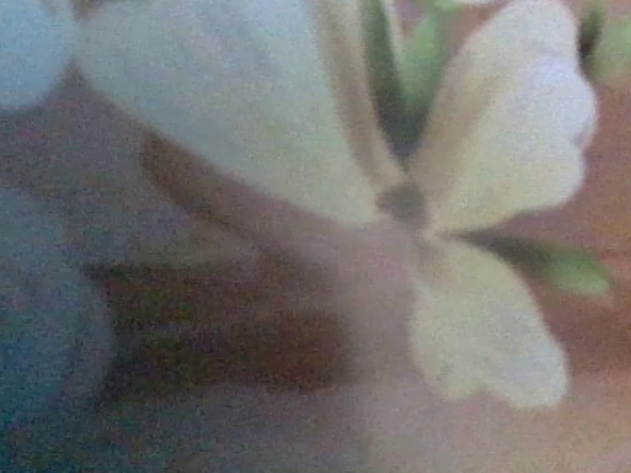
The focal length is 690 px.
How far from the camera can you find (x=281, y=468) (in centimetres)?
2.8

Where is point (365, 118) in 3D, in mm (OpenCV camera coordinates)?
(3, -6, 35)

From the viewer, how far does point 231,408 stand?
0.028 meters

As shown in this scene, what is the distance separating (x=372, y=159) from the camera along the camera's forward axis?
0.033m

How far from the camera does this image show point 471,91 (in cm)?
3.8

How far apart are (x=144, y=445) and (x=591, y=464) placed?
0.075 feet

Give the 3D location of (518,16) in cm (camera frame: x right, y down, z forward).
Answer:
(1.2, -1.3, 4.0)

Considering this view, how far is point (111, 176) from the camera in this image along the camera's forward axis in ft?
0.095

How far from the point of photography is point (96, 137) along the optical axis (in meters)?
0.029

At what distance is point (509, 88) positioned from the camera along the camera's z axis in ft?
0.127

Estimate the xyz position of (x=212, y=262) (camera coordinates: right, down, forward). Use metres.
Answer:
(-0.004, 0.001, 0.029)

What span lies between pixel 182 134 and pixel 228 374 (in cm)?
1.0

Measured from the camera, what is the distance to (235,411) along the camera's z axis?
0.028m

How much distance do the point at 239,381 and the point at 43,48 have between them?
0.052 feet

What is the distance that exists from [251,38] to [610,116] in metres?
0.023

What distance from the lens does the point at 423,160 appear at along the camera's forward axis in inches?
1.41
